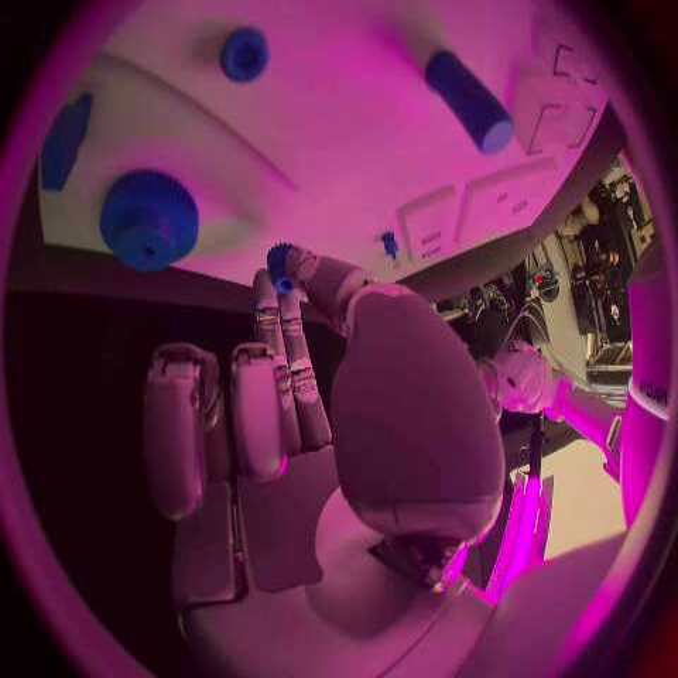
(1) Please identify which of the point at <353, 230> and the point at <293, 212> is nearest the camera.
Solution: the point at <293, 212>
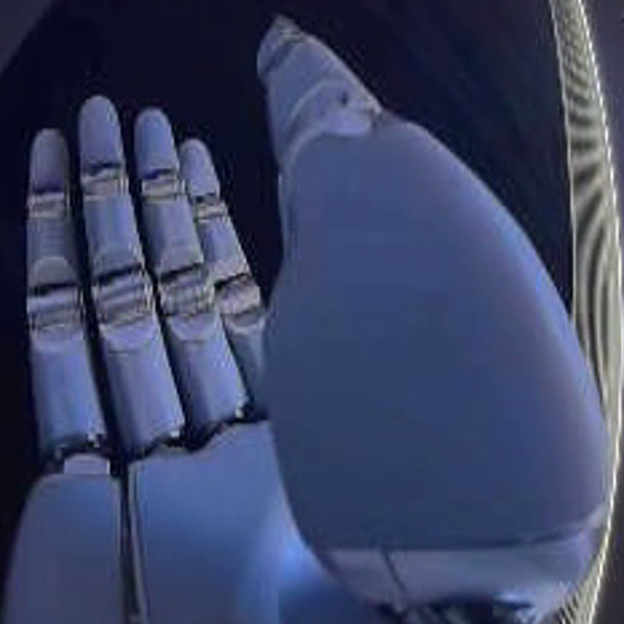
(2) Please identify which of the point at <598, 285> and the point at <4, 92> is nearest the camera.
Solution: the point at <4, 92>
